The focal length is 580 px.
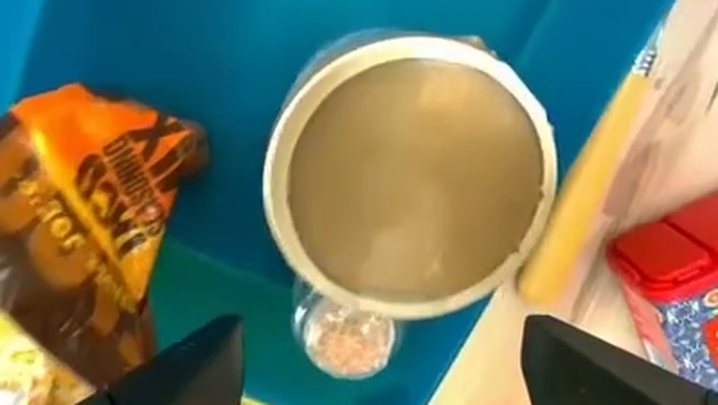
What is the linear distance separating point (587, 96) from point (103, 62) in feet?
0.554

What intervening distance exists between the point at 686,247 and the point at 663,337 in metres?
0.034

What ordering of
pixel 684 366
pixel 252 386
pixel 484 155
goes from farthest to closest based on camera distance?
pixel 684 366
pixel 252 386
pixel 484 155

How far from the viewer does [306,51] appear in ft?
0.720

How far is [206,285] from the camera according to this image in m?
0.223

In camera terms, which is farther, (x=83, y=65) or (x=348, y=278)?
(x=83, y=65)

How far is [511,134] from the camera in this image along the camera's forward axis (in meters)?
0.118

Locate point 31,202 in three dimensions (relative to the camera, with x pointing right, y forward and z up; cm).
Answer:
(-7.7, 13.4, 0.0)

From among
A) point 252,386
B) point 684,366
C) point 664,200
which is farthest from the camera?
point 664,200

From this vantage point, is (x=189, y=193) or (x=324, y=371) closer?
(x=324, y=371)

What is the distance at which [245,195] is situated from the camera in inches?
9.21

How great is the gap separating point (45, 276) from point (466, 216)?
96 millimetres

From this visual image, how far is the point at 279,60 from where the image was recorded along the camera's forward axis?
0.721ft

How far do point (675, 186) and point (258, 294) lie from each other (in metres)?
0.175

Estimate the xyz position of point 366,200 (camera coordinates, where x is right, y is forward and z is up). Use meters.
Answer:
(0.001, 0.121, 0.000)

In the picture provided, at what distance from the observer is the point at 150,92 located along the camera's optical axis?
8.71 inches

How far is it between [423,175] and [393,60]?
0.079ft

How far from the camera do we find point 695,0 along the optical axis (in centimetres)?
22.1

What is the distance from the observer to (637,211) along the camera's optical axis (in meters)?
0.243

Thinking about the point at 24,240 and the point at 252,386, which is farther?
the point at 252,386

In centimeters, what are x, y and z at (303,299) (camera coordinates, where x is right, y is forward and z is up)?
(-1.8, 18.8, -3.2)

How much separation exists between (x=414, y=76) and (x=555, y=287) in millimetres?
162

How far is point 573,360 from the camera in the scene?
0.088 meters
